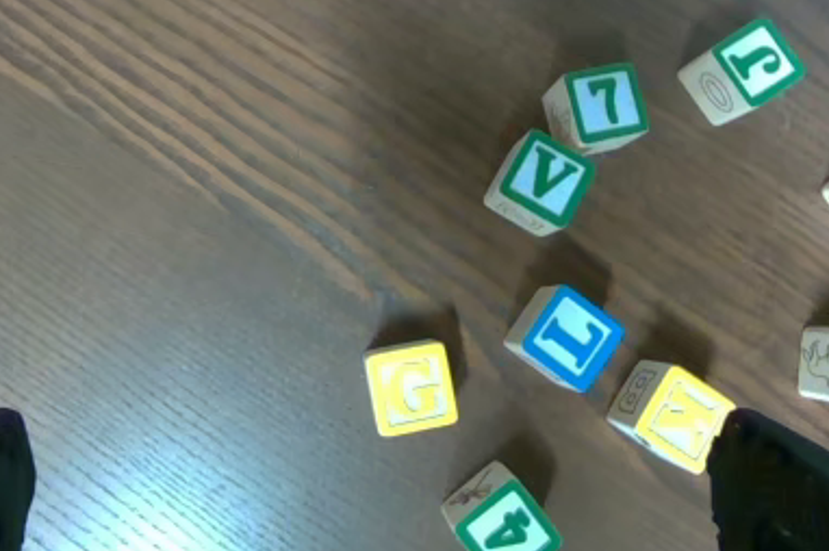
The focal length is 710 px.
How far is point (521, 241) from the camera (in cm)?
30.2
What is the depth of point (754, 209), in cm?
30.8
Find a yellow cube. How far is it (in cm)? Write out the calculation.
Pixel: (406, 367)
Opposite edges: (403, 346), (419, 429)
Apparent size = √((419 − 403)² + (429 − 346)²) = 85 px
Physical size ≈ 3.1 cm
Distance = focal length × physical size / apparent size = 710 × 3.1 / 85 = 25.9 cm
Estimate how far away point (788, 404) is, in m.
0.296
